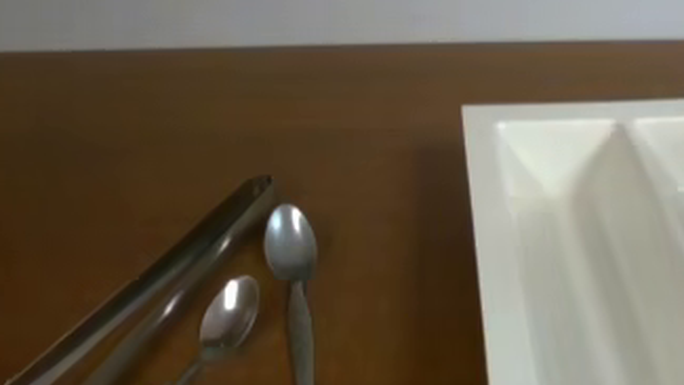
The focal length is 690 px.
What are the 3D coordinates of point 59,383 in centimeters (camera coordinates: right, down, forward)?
(-13.0, 8.9, 33.1)

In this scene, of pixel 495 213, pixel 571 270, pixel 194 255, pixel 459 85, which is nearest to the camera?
pixel 495 213

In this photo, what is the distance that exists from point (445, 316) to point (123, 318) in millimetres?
164

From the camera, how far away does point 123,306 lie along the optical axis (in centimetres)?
37.0

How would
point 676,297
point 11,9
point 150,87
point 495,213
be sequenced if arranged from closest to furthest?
point 676,297 < point 495,213 < point 150,87 < point 11,9

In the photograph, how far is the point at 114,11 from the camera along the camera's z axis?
649 mm

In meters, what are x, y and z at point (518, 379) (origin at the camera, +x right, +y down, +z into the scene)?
(0.064, 0.067, 0.241)

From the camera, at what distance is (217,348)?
33.7cm

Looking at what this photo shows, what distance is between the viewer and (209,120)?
0.533 m

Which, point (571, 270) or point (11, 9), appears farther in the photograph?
point (11, 9)

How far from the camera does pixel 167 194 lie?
456 mm

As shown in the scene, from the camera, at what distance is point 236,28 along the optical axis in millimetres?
638

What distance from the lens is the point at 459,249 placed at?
378mm

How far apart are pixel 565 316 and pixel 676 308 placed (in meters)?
0.056

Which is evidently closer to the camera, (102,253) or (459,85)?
(102,253)

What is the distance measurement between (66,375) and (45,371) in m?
0.011

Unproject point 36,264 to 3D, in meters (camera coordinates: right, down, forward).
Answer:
(-0.174, 0.041, 0.412)

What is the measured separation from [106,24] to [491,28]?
0.356m

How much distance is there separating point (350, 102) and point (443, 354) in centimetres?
26.5

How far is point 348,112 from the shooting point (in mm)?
523

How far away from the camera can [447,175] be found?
1.438 feet

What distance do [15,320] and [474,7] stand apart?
0.423m

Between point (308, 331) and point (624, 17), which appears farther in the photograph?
point (624, 17)
